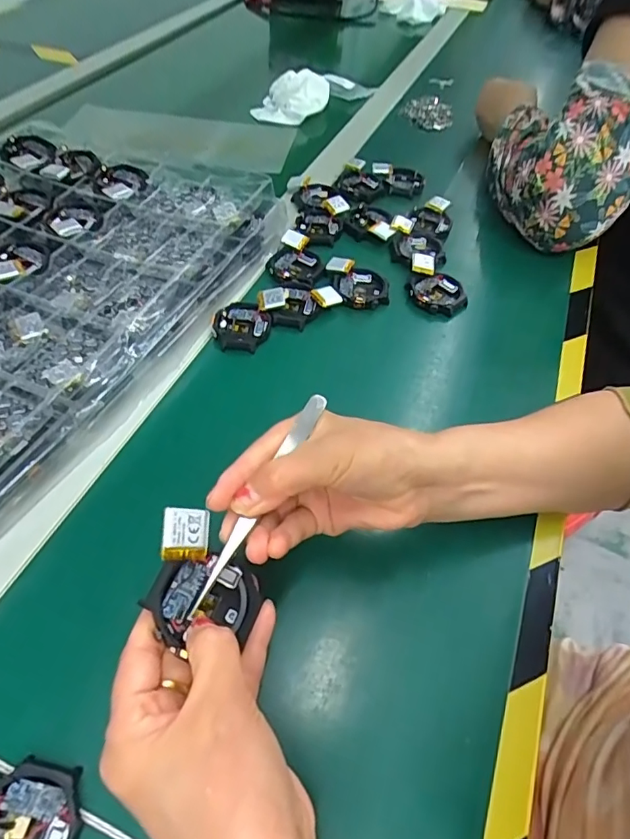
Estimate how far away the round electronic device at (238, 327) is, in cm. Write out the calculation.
Endpoints: (212, 327), (271, 327)
Actual size: about 5.0 cm
Size in pixels = 271 - 212 = 59 px
Focal length: about 500 px
Distance from the camera = focal length * actual size / size in pixels = 500 * 5.0 / 59 = 42.4 cm
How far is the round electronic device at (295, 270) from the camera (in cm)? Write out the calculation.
Endpoints: (266, 263), (323, 270)
Actual size: about 5.5 cm
Size in pixels = sqrt((323 - 266)^2 + (270 - 263)^2) = 57 px
Distance from the camera = focal length * actual size / size in pixels = 500 * 5.5 / 57 = 48.2 cm
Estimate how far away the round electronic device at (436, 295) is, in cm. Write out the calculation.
Endpoints: (405, 287), (467, 299)
Actual size: about 5.9 cm
Size in pixels = sqrt((467 - 405)^2 + (299 - 287)^2) = 63 px
Distance from the camera = focal length * actual size / size in pixels = 500 * 5.9 / 63 = 46.8 cm
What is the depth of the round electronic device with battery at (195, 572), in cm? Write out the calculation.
Endpoints: (185, 508), (185, 657)
Actual size: about 7.1 cm
Size in pixels = 657 - 508 = 149 px
Distance from the camera = focal length * actual size / size in pixels = 500 * 7.1 / 149 = 23.8 cm
